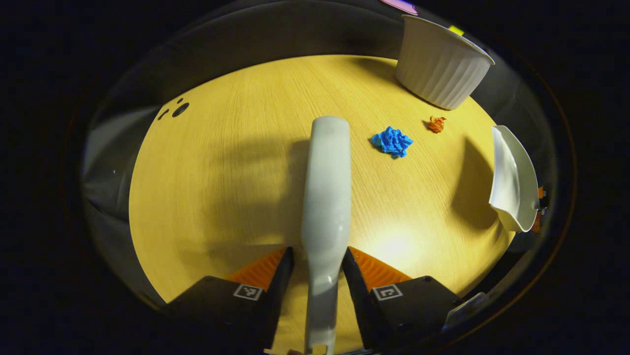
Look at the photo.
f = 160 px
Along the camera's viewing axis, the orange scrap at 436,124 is 184 millimeters out.
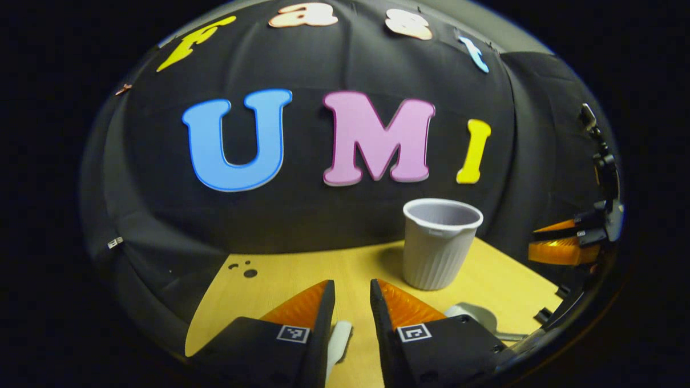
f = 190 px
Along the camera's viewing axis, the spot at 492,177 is 471 millimeters out.
